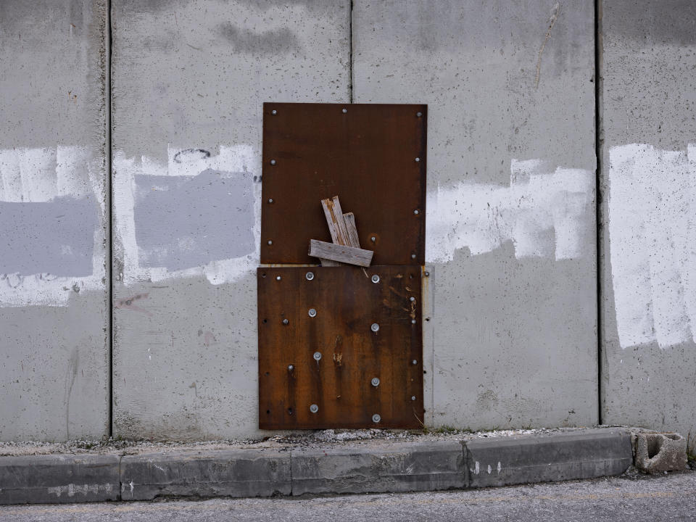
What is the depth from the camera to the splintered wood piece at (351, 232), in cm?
508.2
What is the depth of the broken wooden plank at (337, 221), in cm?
507.0
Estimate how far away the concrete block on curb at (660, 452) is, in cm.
491.0
